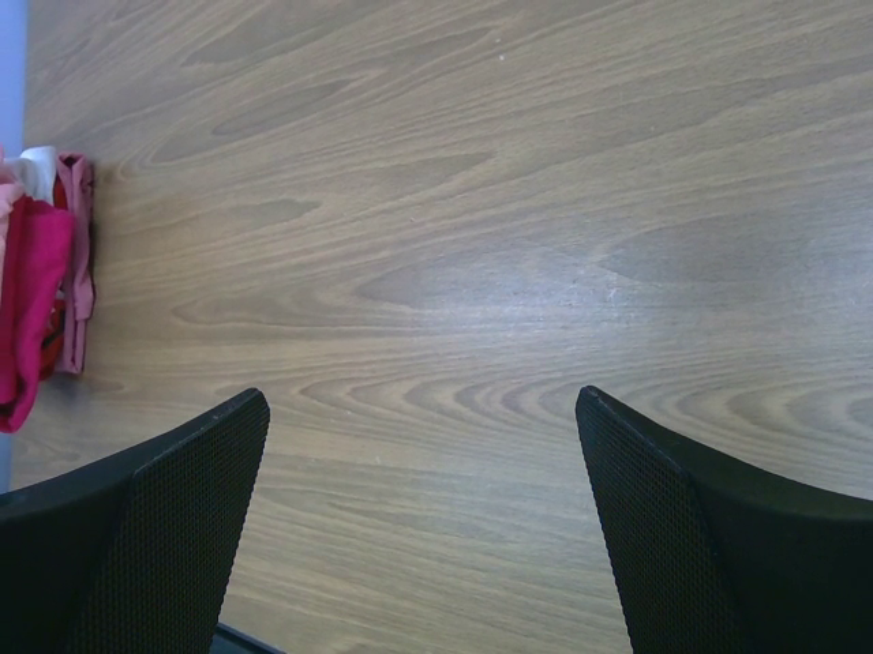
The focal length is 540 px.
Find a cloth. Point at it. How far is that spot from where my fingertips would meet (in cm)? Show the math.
Where the fingertips would meet: at (418, 400), depth ≈ 14.9 cm
Cloth: at (74, 169), depth ≈ 53.9 cm
Forward = object depth − fingertip depth = 53.9 − 14.9 = 39.0 cm
Right of the fingertips ≈ -36.7 cm
Down from the fingertips ≈ -18.3 cm
Total distance = √(forward² + right² + down²) = √(39.0² + (-36.7)² + (-18.3)²) = 56.6 cm
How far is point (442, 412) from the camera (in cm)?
30.7
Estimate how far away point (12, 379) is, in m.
0.492
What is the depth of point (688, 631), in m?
0.084
